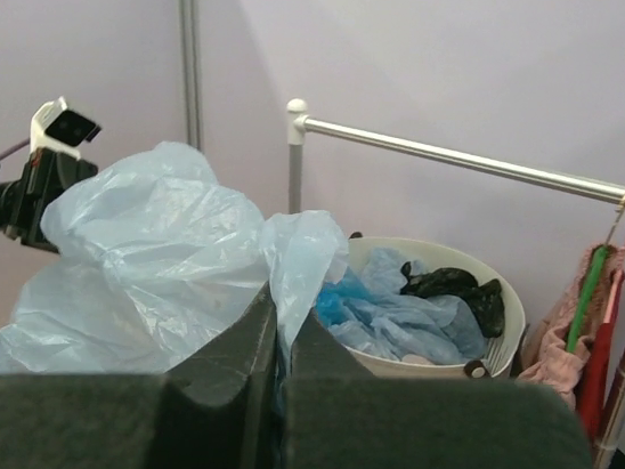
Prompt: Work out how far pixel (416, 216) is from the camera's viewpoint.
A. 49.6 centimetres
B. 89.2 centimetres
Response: B

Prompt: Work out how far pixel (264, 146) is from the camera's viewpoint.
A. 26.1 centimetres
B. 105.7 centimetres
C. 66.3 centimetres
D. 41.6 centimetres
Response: B

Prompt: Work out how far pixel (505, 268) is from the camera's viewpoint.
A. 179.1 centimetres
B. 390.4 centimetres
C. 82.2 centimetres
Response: C

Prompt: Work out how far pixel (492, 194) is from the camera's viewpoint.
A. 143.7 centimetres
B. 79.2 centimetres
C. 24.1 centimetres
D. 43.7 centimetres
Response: B

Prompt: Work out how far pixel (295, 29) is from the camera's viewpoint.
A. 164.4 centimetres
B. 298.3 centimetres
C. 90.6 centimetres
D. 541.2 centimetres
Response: C

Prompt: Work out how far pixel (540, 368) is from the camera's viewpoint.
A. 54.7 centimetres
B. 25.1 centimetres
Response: A

